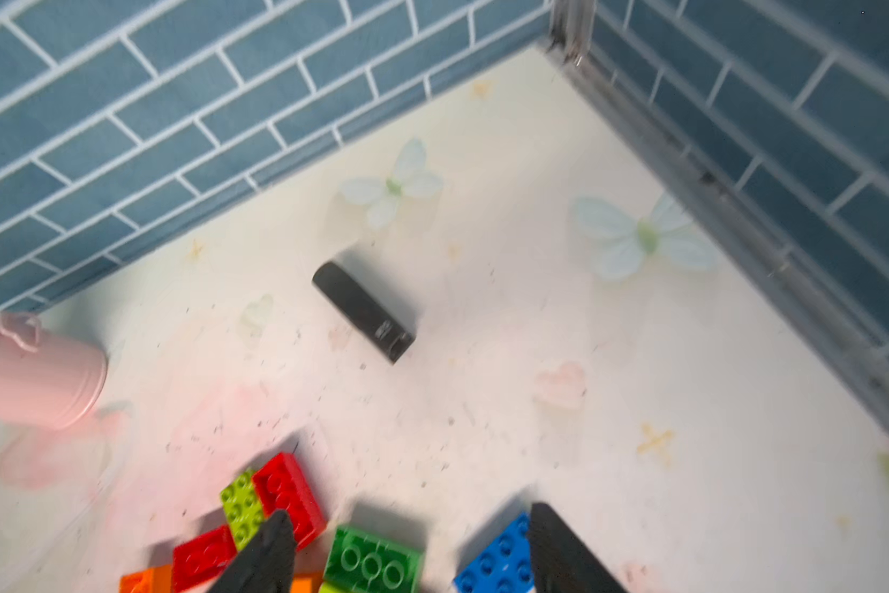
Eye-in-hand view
[request] How much space is there between your fingertips and the green brick near (375, 563)? No need to be exact. Answer in a sentence.
[reply] The gap from the gripper tips to the green brick near (375, 563) is around 191 mm.
[request] Which side of the fingers is the blue brick near (495, 571) on, and how far over? No need to be exact. Answer in a sentence.
[reply] Taken left-right from the claw, the blue brick near (495, 571) is located 59 mm to the right.
[request] How much more must the gripper move forward for its fingers to be level with the blue brick near (495, 571)? No need to be exact. Answer in a sentence.
[reply] The fingertips would draw level with the blue brick near (495, 571) after a forward move of 77 mm.
[request] gripper cam: up or down to line up with the blue brick near (495, 571)? Answer in a sentence.
[reply] In image space, the end effector points at the blue brick near (495, 571) after moving down.
